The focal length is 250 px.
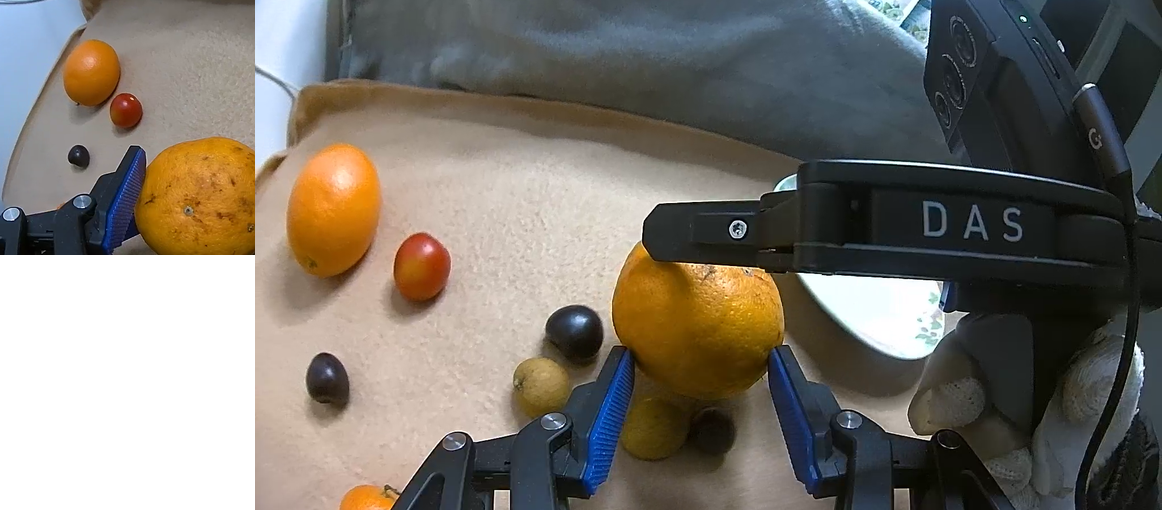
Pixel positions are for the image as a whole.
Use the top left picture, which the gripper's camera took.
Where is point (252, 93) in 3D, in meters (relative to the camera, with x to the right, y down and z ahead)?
(0.091, -0.024, 0.169)

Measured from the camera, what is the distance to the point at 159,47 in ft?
0.854

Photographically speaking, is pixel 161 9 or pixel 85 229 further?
pixel 161 9

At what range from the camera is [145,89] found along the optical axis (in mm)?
255

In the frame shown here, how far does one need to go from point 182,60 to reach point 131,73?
0.226 feet

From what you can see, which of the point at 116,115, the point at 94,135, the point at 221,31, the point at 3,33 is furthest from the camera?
the point at 3,33

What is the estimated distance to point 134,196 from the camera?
0.109 metres

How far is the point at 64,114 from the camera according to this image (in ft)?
1.161

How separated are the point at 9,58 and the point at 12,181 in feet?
0.671

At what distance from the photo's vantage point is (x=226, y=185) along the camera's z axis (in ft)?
0.331

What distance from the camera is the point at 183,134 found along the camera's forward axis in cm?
20.4

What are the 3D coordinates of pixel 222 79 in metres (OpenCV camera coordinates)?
(0.076, -0.039, 0.192)

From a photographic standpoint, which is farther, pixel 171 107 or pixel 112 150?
pixel 112 150

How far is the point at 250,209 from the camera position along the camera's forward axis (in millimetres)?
98

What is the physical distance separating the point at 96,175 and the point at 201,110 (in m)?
0.132

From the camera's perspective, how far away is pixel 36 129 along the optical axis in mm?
405

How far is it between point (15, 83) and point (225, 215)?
391 mm
